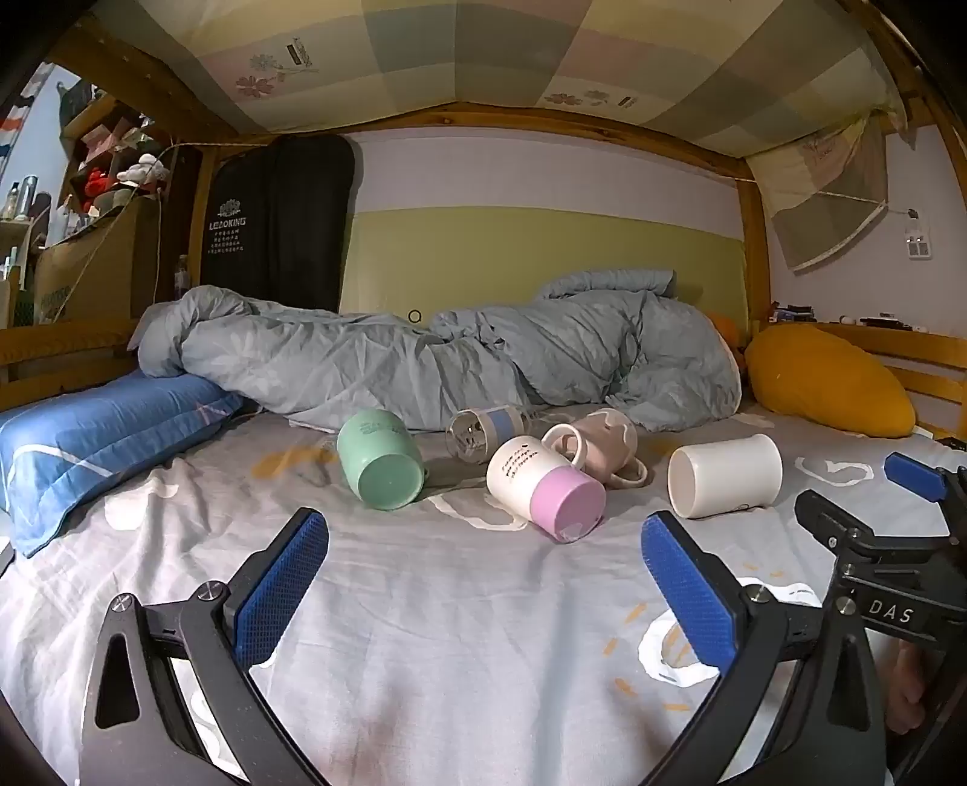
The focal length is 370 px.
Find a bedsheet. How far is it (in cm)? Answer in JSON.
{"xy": [451, 645], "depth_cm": 18.2}
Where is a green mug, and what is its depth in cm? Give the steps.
Pixel: (378, 451)
Edge pixels: (344, 472), (416, 445)
Apparent size = sqrt((416 - 344)**2 + (472 - 445)**2) = 77 px
Physical size ~ 8.0 cm
Distance from the camera = focal length * physical size / apparent size = 370 * 8.0 / 77 = 38.4 cm
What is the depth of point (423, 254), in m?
1.030
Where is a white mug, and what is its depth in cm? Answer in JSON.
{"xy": [545, 487], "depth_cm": 32.0}
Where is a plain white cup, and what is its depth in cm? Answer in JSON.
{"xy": [713, 479], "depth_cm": 29.8}
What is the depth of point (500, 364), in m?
0.728
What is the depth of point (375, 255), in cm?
101.6
